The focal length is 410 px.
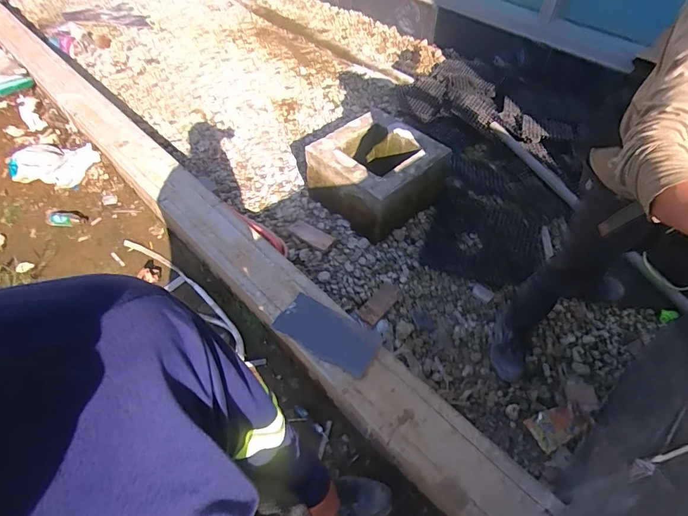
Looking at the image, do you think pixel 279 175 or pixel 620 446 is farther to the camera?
pixel 279 175

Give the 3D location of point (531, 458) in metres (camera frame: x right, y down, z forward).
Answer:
(0.622, 0.664, 1.365)

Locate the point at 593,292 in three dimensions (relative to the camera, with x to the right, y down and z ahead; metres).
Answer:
(1.029, 0.140, 1.695)

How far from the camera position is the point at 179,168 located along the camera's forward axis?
6.357 feet

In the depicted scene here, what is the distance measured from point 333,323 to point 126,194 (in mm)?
1347

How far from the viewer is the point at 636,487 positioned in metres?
0.82

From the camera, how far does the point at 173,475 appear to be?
23.4cm

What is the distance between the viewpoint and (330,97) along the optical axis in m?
2.76

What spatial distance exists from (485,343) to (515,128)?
1383 mm

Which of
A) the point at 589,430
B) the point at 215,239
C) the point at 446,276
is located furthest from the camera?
the point at 446,276

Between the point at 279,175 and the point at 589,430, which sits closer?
the point at 589,430

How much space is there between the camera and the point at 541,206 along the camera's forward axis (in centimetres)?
204.7

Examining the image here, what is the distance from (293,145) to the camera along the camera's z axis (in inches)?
94.91

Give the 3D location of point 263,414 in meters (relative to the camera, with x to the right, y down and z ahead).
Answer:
(-0.081, 0.157, 0.412)

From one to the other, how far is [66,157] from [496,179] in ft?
7.63

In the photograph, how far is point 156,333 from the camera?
0.23m

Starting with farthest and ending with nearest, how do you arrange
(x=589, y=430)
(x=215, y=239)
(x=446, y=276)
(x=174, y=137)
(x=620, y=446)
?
(x=174, y=137)
(x=446, y=276)
(x=215, y=239)
(x=589, y=430)
(x=620, y=446)

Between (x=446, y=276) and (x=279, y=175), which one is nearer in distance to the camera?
(x=446, y=276)

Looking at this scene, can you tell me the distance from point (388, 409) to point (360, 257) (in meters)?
0.81

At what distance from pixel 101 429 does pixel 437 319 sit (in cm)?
160.1

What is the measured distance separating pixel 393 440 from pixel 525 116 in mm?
1966

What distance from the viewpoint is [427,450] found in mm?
1173

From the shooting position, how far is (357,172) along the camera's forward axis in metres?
1.83
